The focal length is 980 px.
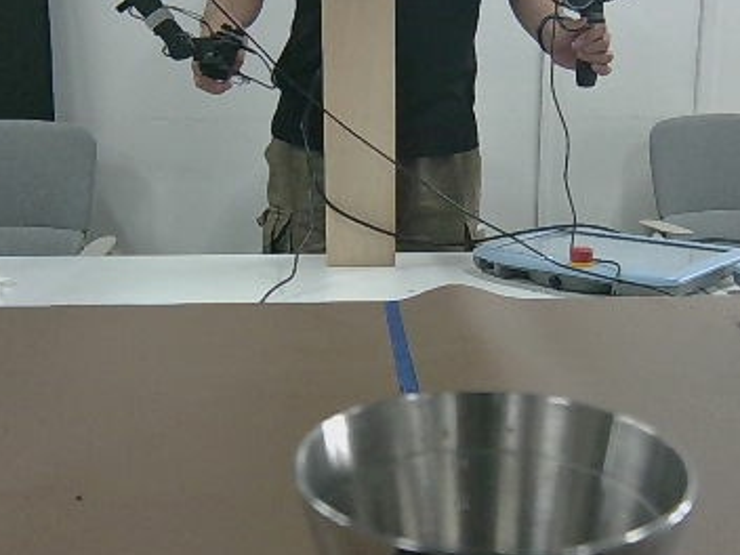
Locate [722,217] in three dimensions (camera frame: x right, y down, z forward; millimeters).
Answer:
(897, -153, 2462)

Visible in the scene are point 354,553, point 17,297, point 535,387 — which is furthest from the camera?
point 17,297

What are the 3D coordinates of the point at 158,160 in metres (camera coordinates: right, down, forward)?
(-0.550, -0.304, 2.571)

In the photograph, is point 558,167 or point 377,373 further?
point 558,167

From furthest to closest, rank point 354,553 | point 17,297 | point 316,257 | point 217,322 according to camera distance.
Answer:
point 316,257 → point 17,297 → point 217,322 → point 354,553

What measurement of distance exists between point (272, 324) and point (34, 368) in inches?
6.15

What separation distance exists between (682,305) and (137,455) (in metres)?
0.420

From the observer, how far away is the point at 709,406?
0.499 m

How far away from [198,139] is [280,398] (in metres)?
2.125

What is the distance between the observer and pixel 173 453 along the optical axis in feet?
1.476

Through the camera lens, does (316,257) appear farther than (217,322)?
Yes

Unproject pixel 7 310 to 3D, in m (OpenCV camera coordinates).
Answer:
(-0.256, 0.023, 0.701)

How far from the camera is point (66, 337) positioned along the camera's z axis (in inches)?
25.04

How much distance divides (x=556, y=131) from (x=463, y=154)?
945mm

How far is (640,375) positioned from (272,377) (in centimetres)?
20.8

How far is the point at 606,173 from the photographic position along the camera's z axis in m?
2.637

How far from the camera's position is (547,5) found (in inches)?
59.67

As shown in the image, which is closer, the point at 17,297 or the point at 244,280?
the point at 17,297

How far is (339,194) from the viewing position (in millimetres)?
1304

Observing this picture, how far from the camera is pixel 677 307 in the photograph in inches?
27.29

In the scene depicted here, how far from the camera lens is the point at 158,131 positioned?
2554mm

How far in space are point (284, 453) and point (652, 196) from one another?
2381 mm

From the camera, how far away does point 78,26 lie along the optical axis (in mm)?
2479
